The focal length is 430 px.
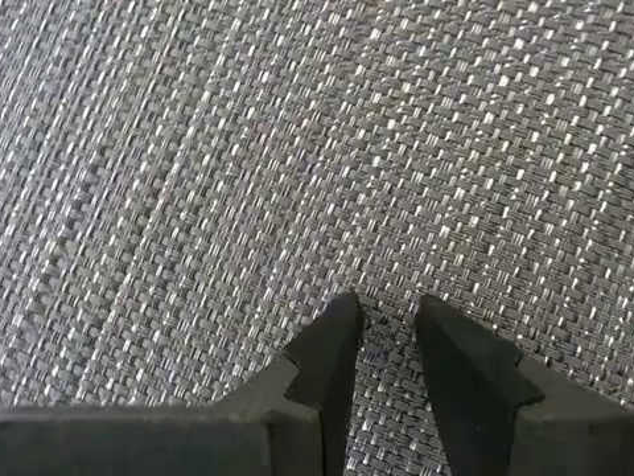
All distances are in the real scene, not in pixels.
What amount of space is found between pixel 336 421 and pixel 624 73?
11.1 centimetres

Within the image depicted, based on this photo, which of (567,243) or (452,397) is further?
(567,243)

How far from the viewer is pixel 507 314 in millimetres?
106

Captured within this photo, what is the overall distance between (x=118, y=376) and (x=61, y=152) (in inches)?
2.53

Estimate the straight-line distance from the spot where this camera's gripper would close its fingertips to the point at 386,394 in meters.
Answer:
0.023

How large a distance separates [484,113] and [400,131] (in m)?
0.022

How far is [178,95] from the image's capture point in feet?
0.393

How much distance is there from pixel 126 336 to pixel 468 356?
0.311ft

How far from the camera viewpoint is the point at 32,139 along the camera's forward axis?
125 millimetres

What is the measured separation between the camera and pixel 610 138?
4.10 inches

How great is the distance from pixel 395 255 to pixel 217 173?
54mm

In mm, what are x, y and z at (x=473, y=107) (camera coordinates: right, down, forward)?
(41, -34, 109)

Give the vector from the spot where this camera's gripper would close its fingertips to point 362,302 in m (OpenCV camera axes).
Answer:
(-0.006, -0.003, 0.006)

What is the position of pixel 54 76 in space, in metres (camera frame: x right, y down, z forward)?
(-0.073, -0.045, 0.125)

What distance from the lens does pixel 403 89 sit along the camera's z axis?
0.367 ft

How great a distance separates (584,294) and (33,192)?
0.151 m

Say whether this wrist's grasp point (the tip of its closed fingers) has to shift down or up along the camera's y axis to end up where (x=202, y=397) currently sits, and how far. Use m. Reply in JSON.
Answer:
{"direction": "down", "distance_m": 0.024}

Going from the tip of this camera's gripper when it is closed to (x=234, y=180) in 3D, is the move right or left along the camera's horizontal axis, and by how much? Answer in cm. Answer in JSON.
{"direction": "left", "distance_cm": 4.1}

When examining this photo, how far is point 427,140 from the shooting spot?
111 millimetres

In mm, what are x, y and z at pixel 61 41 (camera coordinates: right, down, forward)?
(-71, -55, 125)

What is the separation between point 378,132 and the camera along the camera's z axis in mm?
113

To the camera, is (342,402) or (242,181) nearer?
(342,402)

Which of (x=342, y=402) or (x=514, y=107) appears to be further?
(x=514, y=107)

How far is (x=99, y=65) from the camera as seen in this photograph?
0.123 meters

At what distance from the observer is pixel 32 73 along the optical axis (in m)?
0.126
